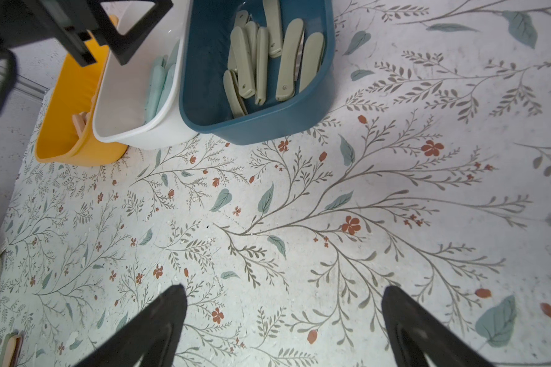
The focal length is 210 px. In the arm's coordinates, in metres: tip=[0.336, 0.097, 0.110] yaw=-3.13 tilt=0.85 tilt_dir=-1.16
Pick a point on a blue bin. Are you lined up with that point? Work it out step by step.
Blue bin: pixel (277, 119)
Going straight down, the gripper lands at: (332, 276)
Error right in the image ≈ -0.030 m
Error up in the image ≈ 0.123 m
Image right, in the arm's axes = (cos(yaw), sin(yaw)) = (cos(-3.13), sin(-3.13)) = (-1.000, -0.012)
Image up, in the arm's axes = (-sin(yaw), cos(yaw)) = (0.012, -1.000)
Move = error right × image right + error up × image up = -0.030 × (-1.000, -0.012) + 0.123 × (0.012, -1.000) = (0.031, -0.123) m
Goal = tip + move = (0.336, 0.097) + (0.031, -0.123) = (0.367, -0.026) m
Distance to move = √(0.031² + (-0.123)²) = 0.127 m
Lined up (within 0.02 m)? 0.127 ≥ 0.02, so no
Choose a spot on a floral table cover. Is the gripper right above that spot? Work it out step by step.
Floral table cover: pixel (425, 194)
Going straight down, the gripper lands at: (332, 276)
Error right in the image ≈ 0.081 m
Error up in the image ≈ 0.062 m
Image right, in the arm's axes = (cos(yaw), sin(yaw)) = (cos(-3.13), sin(-3.13)) = (-1.000, -0.012)
Image up, in the arm's axes = (-sin(yaw), cos(yaw)) = (0.012, -1.000)
Move = error right × image right + error up × image up = 0.081 × (-1.000, -0.012) + 0.062 × (0.012, -1.000) = (-0.080, -0.063) m
Goal = tip + move = (0.336, 0.097) + (-0.080, -0.063) = (0.256, 0.034) m
Distance to move = √((-0.080)² + (-0.063)²) = 0.102 m
Lined up (within 0.02 m)? 0.102 ≥ 0.02, so no
